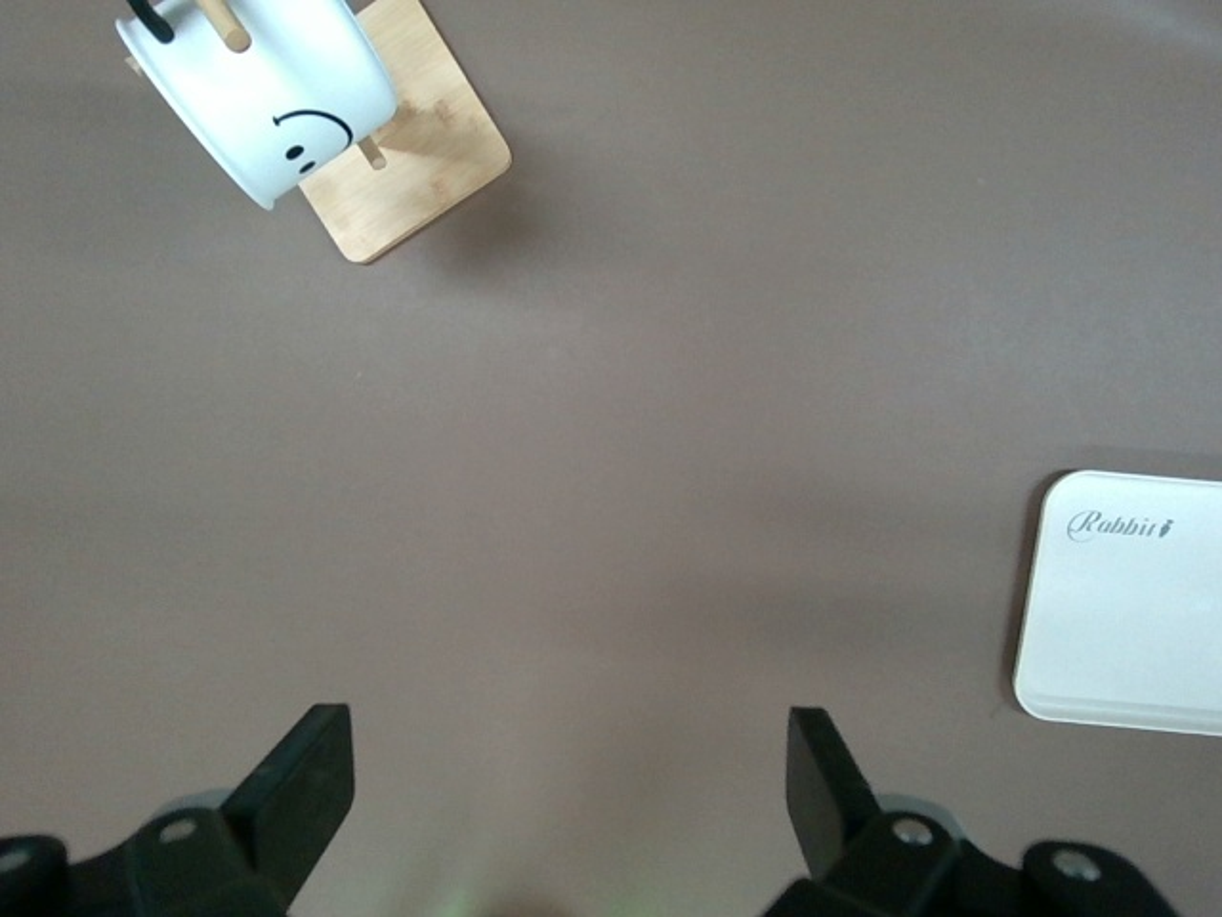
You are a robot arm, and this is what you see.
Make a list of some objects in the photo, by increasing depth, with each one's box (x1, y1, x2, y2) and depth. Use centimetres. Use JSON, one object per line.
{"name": "white mug", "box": [116, 0, 397, 208], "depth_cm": 32.8}
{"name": "wooden mug rack", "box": [195, 0, 512, 264], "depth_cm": 59.7}
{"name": "white rectangular box", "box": [1014, 470, 1222, 736], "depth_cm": 63.7}

